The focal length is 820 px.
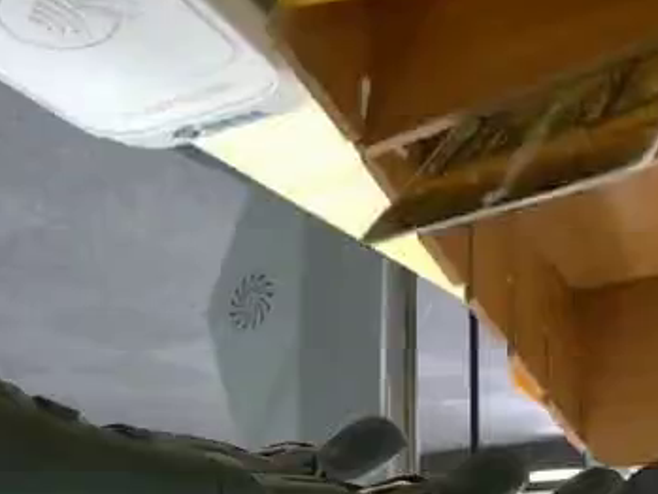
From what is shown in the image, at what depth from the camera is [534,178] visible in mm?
124

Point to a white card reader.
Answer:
(104, 23)

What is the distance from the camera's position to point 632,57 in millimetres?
147

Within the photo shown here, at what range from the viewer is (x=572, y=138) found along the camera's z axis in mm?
129

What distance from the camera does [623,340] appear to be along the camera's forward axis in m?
0.252

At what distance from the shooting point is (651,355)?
0.800 ft

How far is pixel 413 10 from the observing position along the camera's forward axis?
7.71 inches

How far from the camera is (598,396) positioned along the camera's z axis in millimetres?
251
